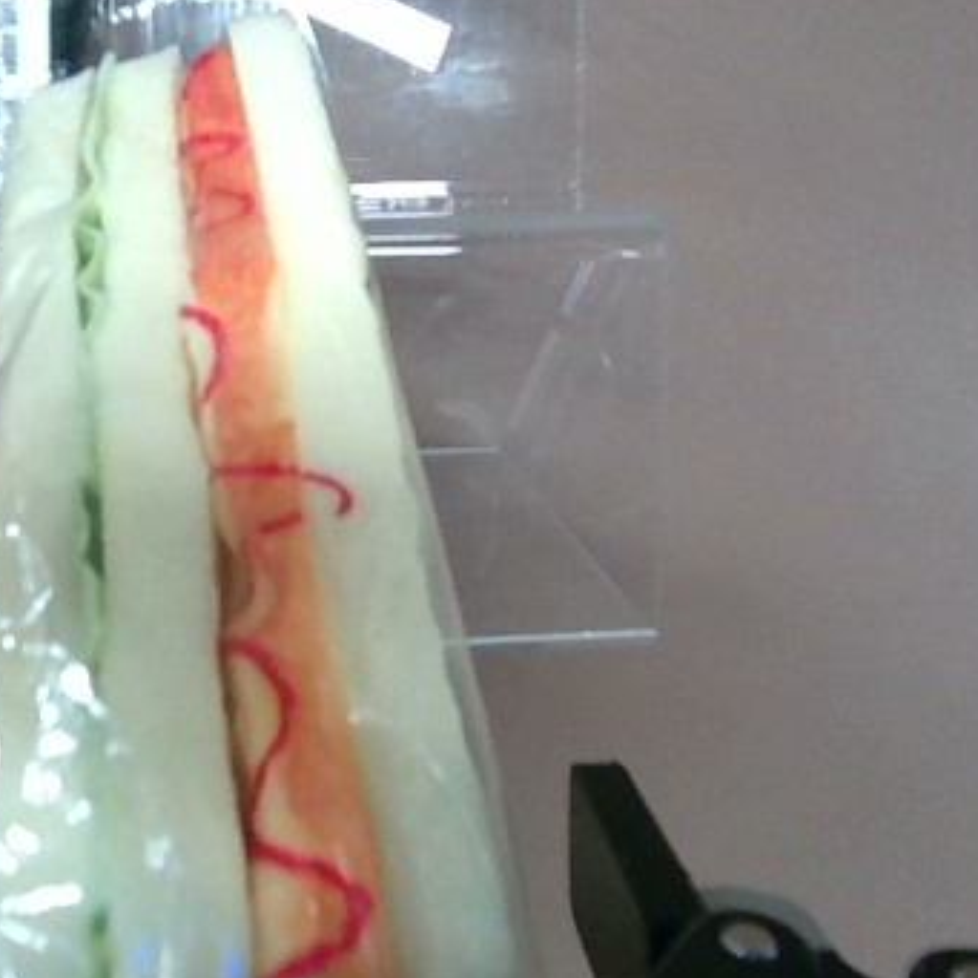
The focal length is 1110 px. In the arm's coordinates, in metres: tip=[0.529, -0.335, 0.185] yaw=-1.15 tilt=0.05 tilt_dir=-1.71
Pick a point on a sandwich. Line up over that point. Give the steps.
Sandwich: at (239, 629)
Spot straight below the gripper: (281, 477)
Error right in the picture ≈ -0.001 m
Error up in the picture ≈ 0.035 m (measured parallel to the ground, though from here the point appears below the landing spot)
Picture right, in the arm's axes = (cos(yaw), sin(yaw)) = (cos(-1.15), sin(-1.15)) = (0.408, -0.913)
Picture up, in the arm's axes = (-sin(yaw), cos(yaw)) = (0.913, 0.408)
Move = error right · picture right + error up · picture up = -0.001 · (0.408, -0.913) + 0.035 · (0.913, 0.408) = (0.032, 0.015) m
Target = tip + move = (0.529, -0.335) + (0.032, 0.015) = (0.561, -0.320) m
Distance to move = √(0.032² + 0.015²) = 0.035 m
Lined up before the move (within 0.02 m)? 0.035 ≥ 0.02, so no
